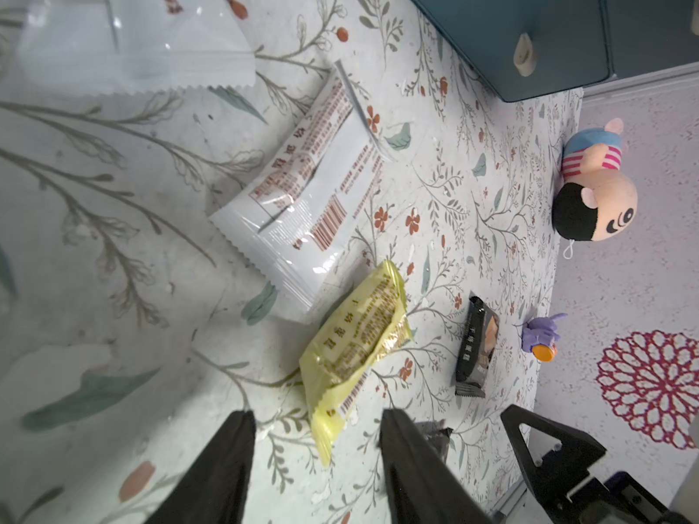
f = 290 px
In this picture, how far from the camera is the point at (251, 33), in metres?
Its depth is about 0.099 m.
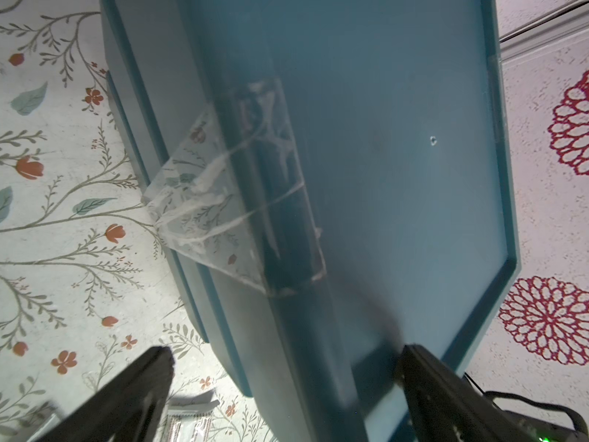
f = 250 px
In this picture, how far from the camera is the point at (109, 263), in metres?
Its depth is about 0.219 m.
